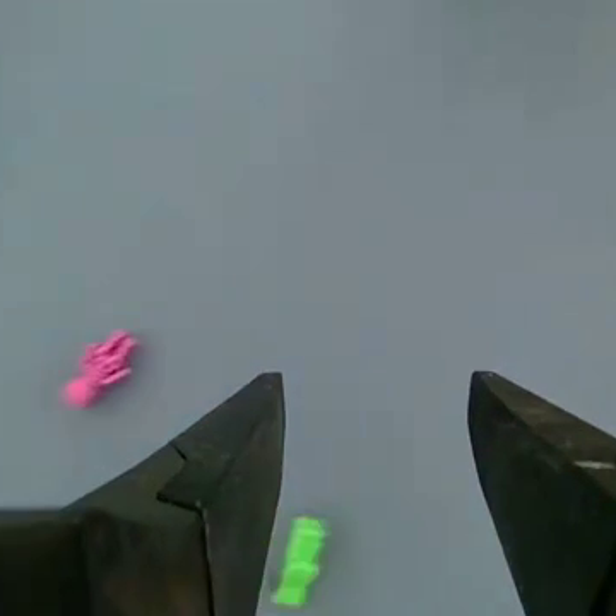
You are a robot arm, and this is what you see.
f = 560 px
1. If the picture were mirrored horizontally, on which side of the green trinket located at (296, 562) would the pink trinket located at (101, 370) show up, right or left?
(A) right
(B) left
(A)
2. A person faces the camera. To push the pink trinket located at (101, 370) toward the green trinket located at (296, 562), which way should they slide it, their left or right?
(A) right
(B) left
(B)
